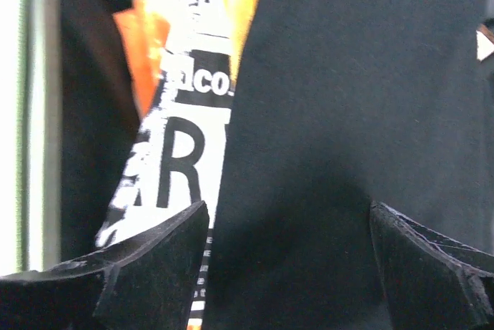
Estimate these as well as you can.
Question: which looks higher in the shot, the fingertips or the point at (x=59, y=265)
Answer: The fingertips

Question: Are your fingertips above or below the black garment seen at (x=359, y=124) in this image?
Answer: Below

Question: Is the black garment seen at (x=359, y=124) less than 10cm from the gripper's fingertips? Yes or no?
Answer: Yes

